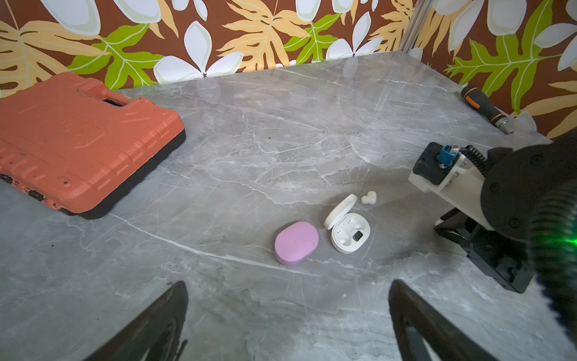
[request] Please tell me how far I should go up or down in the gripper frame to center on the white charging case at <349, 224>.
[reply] down: 92 mm
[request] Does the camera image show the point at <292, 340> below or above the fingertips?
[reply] below
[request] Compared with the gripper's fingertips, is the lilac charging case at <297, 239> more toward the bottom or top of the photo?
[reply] top
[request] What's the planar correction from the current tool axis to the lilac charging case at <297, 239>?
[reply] right: 16 mm, down: 90 mm
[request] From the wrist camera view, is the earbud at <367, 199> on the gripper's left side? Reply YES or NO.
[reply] NO
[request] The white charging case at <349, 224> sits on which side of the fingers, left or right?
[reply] right
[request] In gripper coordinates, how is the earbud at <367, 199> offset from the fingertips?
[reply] right: 130 mm, down: 83 mm, forward: 207 mm
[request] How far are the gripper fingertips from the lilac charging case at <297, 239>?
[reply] 161 mm
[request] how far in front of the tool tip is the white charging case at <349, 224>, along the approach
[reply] 161 mm
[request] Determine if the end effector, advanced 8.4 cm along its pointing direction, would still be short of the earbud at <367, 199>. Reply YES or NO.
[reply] YES
